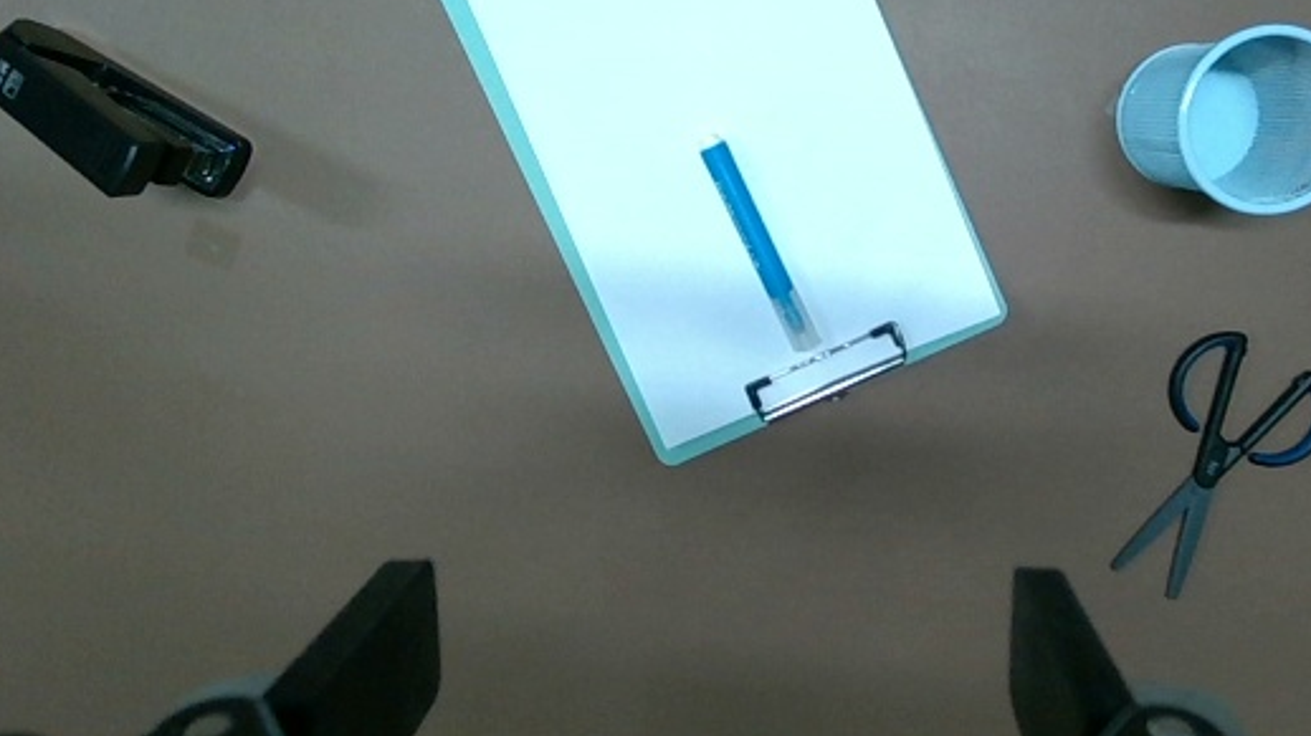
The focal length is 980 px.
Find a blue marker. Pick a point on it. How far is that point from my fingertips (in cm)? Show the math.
Where the fingertips would meet: pixel (733, 593), depth ~ 16.4 cm
Blue marker: pixel (717, 155), depth ~ 54.8 cm
Forward = object depth - fingertip depth = 54.8 - 16.4 = 38.4 cm
Right of the fingertips ~ -3.4 cm
Down from the fingertips ~ -10.5 cm
Straight-line distance = sqrt(forward**2 + right**2 + down**2) = sqrt(38.4**2 + (-3.4)**2 + (-10.5)**2) = 40.0 cm
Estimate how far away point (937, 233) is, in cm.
56.1
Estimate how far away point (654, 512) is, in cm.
57.9
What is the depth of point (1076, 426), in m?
0.57
